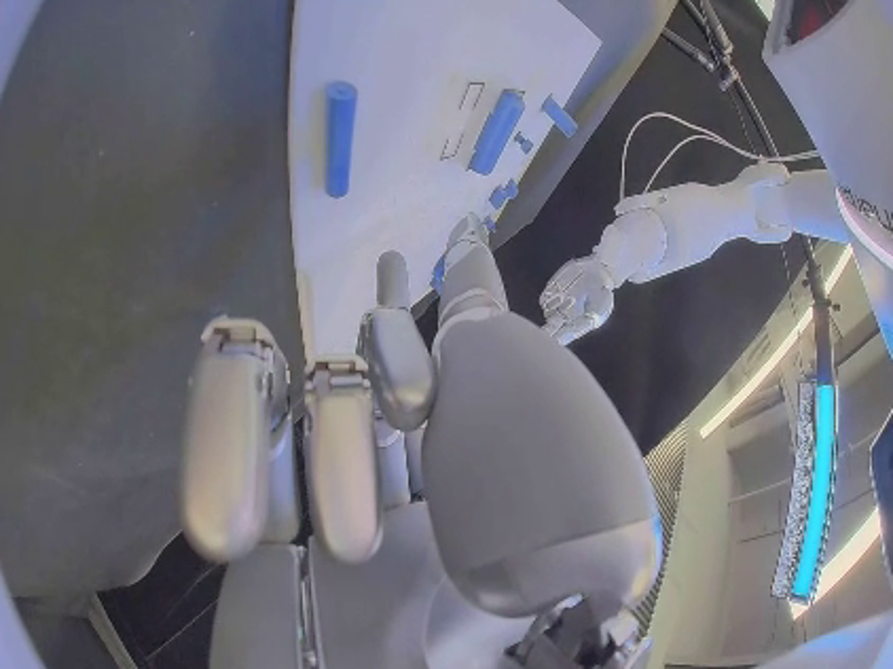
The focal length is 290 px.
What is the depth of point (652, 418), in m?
1.077
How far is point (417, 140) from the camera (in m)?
0.181
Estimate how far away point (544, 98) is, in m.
0.275
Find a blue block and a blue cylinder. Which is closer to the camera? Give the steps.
Blue block: pixel (498, 130), depth ≈ 20.0 cm
Blue cylinder: pixel (339, 138), depth ≈ 11.5 cm
Depths: 11.5 < 20.0
Closer to the camera: blue cylinder
